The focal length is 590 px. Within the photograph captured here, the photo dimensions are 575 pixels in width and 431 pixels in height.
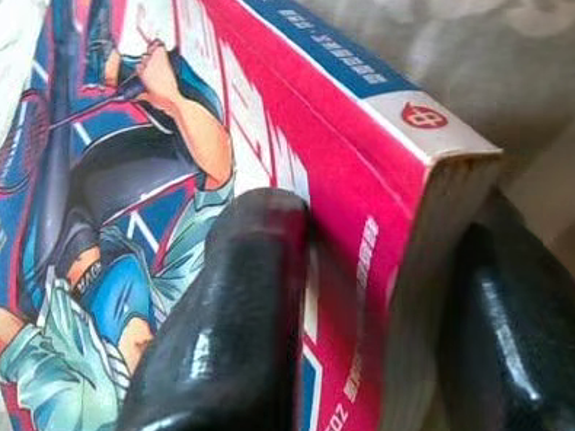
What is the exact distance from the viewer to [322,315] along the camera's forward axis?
10.0 centimetres

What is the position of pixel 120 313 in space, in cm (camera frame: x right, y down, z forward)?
(-4.5, 2.6, 16.6)

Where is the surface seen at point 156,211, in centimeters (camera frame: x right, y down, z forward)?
(-3.4, -0.1, 15.7)

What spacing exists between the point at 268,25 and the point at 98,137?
9.4 cm

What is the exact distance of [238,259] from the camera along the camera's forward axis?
0.071 meters

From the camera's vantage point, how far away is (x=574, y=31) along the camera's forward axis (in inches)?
3.65

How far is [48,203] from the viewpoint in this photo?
8.49 inches

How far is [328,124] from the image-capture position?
94 millimetres

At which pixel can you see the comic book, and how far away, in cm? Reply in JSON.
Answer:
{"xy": [168, 157], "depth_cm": 15.6}

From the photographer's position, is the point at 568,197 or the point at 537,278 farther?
the point at 568,197

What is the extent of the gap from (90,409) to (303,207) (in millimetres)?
116

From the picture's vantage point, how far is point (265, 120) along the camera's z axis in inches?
4.58

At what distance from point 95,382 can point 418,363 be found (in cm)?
11.7

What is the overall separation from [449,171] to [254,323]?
0.030m

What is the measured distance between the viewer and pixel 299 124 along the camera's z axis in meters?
0.104

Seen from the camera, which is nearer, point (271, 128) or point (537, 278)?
point (537, 278)

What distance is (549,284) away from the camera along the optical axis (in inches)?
2.54

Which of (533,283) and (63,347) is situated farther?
(63,347)
